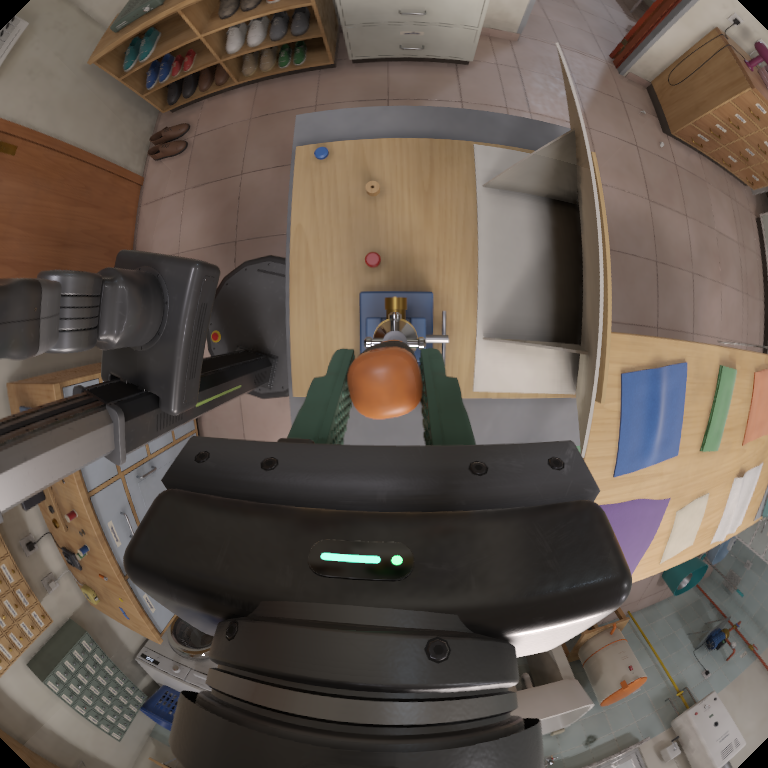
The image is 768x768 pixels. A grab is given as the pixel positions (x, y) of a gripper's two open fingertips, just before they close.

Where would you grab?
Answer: [[360, 193], [386, 187]]

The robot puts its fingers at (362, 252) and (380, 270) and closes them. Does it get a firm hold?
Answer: Yes

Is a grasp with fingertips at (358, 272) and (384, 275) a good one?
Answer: No

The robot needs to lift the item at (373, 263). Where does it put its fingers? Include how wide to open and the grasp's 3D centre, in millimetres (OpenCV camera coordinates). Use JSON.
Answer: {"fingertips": [[358, 266], [387, 253]], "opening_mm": 47, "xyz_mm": [-17, -188, 453]}

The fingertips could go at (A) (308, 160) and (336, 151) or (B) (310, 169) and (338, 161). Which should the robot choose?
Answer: A

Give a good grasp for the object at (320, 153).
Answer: [[309, 160], [335, 148]]

